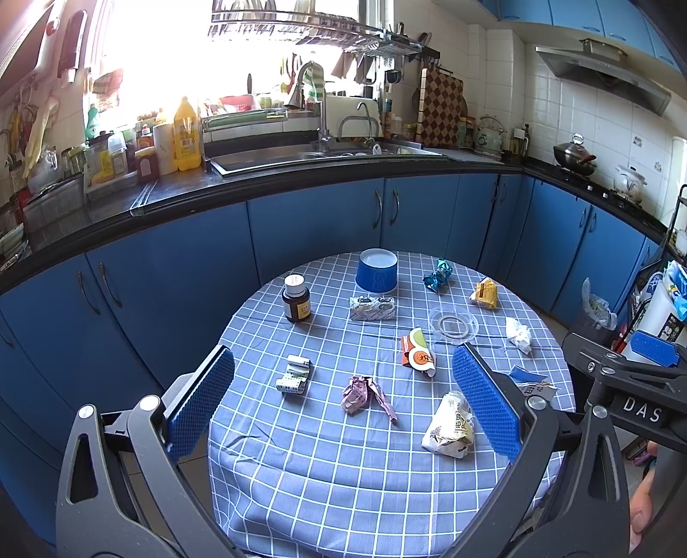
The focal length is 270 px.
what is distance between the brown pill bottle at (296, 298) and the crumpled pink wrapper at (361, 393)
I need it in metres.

0.173 metres

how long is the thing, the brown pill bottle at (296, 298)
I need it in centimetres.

7.8 centimetres

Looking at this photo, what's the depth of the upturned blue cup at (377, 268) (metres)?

0.468 metres

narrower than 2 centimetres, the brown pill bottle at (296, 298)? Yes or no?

no

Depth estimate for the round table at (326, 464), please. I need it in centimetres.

23.7 centimetres

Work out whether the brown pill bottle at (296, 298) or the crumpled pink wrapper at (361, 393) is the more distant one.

the brown pill bottle

